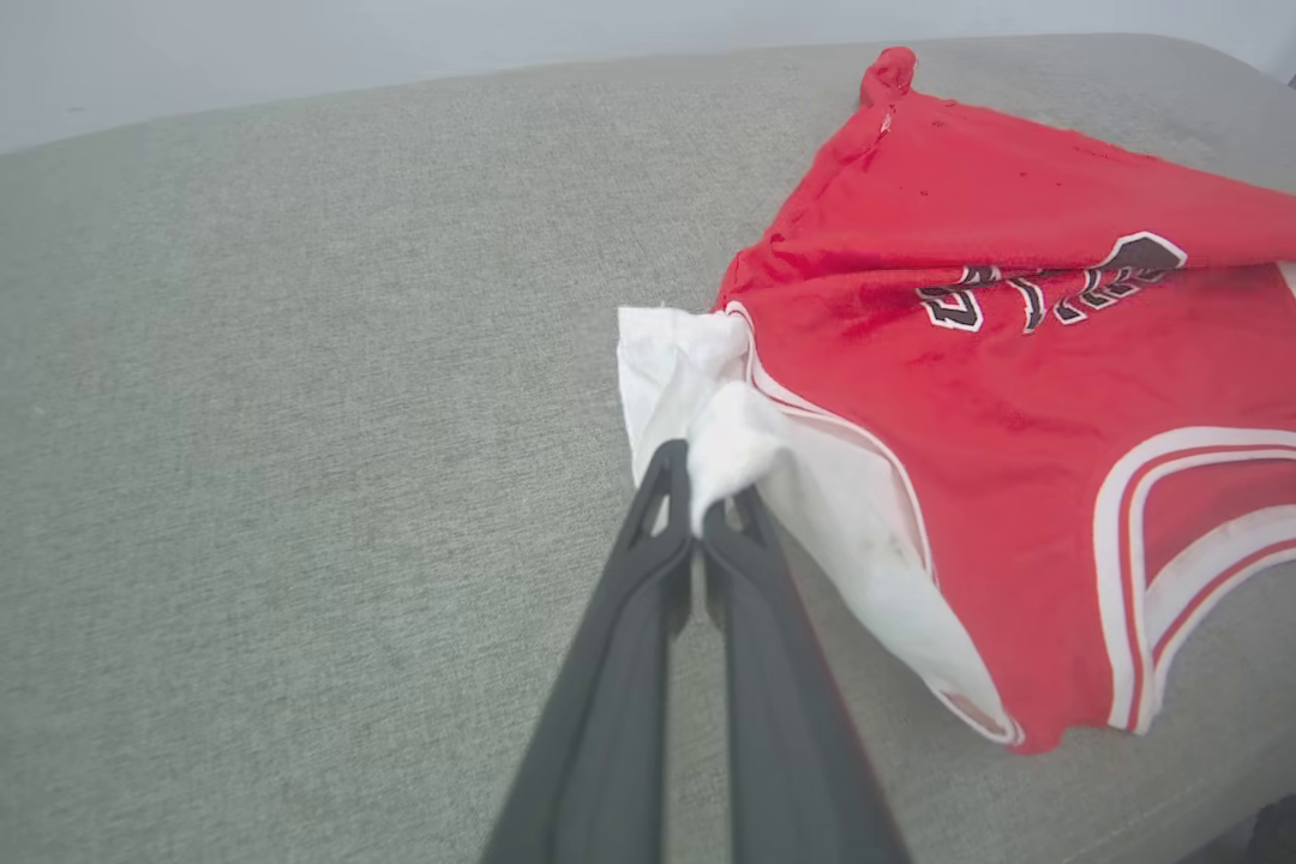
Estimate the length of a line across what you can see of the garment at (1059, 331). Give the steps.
Actual size ≈ 28.9 cm
Opposite edges: (849, 121), (1287, 559)
Size in pixels = √((1287 − 849)² + (559 − 121)²) = 619 px
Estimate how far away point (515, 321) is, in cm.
24.3
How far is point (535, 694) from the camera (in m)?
0.172
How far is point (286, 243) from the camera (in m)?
0.265
